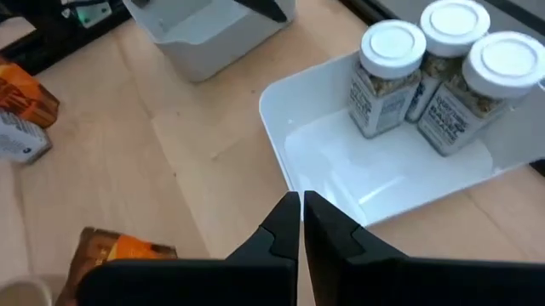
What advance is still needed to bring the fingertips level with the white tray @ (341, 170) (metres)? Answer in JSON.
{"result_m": 0.161}
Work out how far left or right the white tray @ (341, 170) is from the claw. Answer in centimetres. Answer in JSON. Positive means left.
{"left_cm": -5.8}
